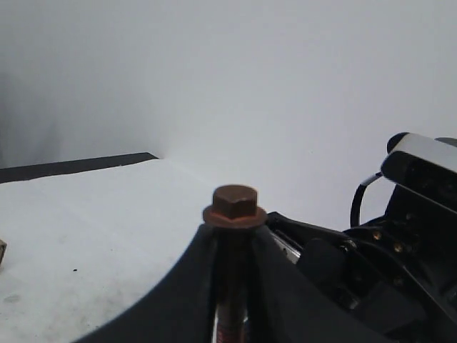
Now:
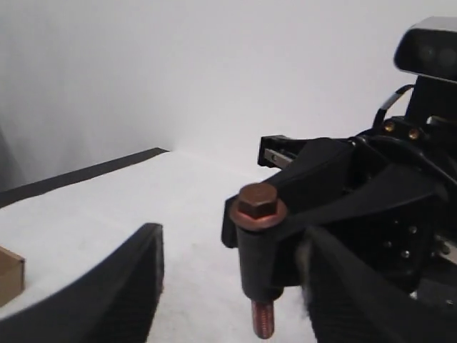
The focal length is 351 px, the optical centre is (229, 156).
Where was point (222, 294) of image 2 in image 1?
hidden
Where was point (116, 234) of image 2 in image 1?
[97, 233]
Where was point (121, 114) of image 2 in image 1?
[117, 113]
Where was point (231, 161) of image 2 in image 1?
[217, 181]
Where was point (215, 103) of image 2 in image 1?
[213, 121]
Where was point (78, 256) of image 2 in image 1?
[56, 249]
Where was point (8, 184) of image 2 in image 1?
out of view
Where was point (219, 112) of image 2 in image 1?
[215, 131]
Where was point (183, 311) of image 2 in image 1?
hidden
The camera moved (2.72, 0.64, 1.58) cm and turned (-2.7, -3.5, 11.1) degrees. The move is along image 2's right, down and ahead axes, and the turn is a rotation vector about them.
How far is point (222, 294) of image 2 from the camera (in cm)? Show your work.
Match in image 1: hidden, so can't triangulate
Depth ~ 43.7 cm
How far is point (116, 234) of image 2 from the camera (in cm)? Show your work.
Match in image 1: (97, 233)
Lens distortion: small
Corrected for the turn = (97, 233) rotated by (2.7, 3.5, -11.1) degrees = (137, 236)
Disparity in x = 137 - 116 = 21 px
Pixels from centre = 137 - 229 = -92 px
Depth = (focal length * move right - pixels from centre * move ahead) / disparity = (351 * 2.72 - (-92) * 1.58) / 21 = (954.72 - (-145.36)) / 21 = 1100.08 / 21 = 52.4 cm
